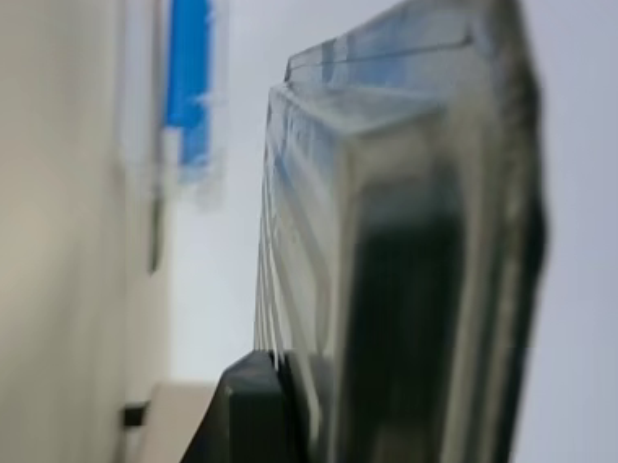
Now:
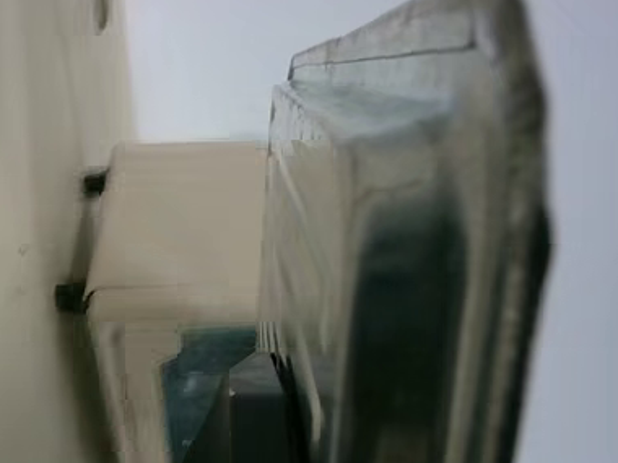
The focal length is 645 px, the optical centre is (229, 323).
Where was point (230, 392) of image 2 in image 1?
on the gripper
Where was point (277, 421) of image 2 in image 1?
on the gripper
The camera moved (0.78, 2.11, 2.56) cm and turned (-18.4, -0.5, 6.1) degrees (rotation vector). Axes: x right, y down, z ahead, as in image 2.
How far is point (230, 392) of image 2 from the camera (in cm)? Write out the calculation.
In image 1: it moves with the camera, so can't triangulate
Depth ≈ 7.4 cm
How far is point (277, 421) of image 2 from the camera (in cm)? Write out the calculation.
In image 1: it moves with the camera, so can't triangulate
Depth ≈ 7.0 cm
